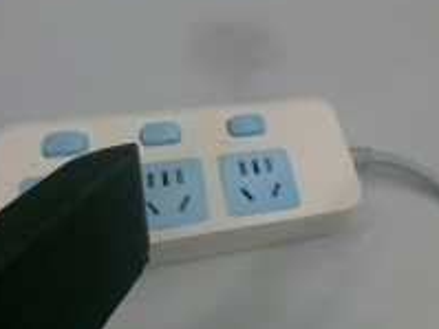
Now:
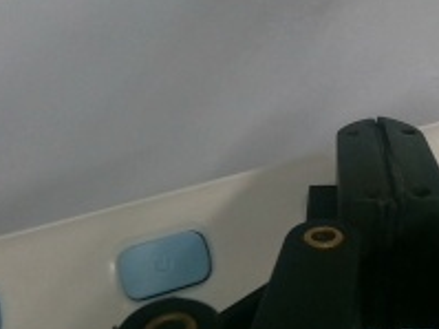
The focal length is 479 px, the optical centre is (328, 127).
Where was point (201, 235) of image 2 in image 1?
[176, 124]
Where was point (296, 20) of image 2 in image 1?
[236, 69]
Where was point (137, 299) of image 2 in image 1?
[146, 143]
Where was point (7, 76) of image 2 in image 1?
[87, 77]
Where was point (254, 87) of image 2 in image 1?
[210, 94]
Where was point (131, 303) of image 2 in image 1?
[143, 145]
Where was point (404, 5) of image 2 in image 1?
[294, 68]
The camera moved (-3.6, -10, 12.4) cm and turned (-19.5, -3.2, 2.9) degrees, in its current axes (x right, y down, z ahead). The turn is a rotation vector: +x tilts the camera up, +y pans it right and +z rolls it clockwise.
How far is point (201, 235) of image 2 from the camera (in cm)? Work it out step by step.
Match in image 1: (176, 124)
Lens distortion: small
Without the rotation = (176, 124) rotated by (19.5, 3.2, -2.9) degrees = (193, -37)
Disparity in y = -37 − 235 = -272 px
Pixels from centre = -37 − 127 = -164 px
Depth = (focal length × move down − pixels from centre × move ahead) / disparity = (479 × (-10) − (-164) × 12.4) / (-272) = (-4790 − (-2033.6)) / (-272) = -2756.4 / (-272) = 10.1 cm
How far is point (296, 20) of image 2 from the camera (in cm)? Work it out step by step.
Match in image 1: (236, 69)
Lens distortion: small
Without the rotation = (236, 69) rotated by (19.5, 3.2, -2.9) degrees = (248, -104)
Disparity in y = -104 − 20 = -124 px
Pixels from centre = -104 − 127 = -231 px
Depth = (focal length × move down − pixels from centre × move ahead) / disparity = (479 × (-10) − (-231) × 12.4) / (-124) = (-4790 − (-2864.4)) / (-124) = -1925.6 / (-124) = 15.5 cm
